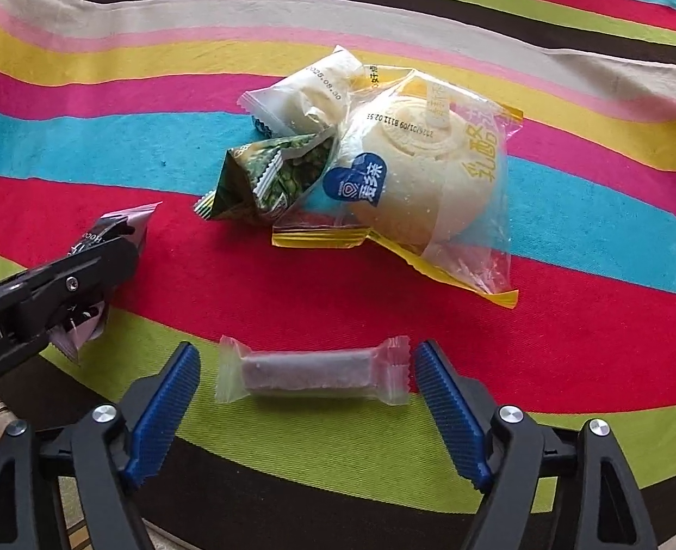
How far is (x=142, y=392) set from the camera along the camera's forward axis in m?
0.08

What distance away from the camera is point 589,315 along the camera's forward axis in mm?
125

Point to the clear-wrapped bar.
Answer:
(313, 369)

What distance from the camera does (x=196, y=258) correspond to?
0.14 m

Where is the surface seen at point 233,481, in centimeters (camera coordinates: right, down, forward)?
(-3.7, 7.8, 10.4)

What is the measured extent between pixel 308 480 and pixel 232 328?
0.07 meters

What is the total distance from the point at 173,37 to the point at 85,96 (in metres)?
0.10

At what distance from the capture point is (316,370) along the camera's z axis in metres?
0.11

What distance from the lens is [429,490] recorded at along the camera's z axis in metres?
0.10

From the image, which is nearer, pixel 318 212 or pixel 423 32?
pixel 318 212

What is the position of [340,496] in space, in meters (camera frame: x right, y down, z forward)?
(0.003, 0.080, 0.102)

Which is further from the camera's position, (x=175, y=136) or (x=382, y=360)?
(x=175, y=136)

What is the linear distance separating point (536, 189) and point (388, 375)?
0.13m

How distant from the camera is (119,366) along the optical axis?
121mm

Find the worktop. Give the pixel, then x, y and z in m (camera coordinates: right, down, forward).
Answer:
[576,343], at (0.107, 0.031, 0.120)

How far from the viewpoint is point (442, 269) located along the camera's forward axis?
114 mm

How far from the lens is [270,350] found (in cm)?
12.5

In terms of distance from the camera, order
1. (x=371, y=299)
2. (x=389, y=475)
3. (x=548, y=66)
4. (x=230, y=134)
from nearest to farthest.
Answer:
(x=389, y=475) → (x=371, y=299) → (x=230, y=134) → (x=548, y=66)

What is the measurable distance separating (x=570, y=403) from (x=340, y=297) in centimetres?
11.2
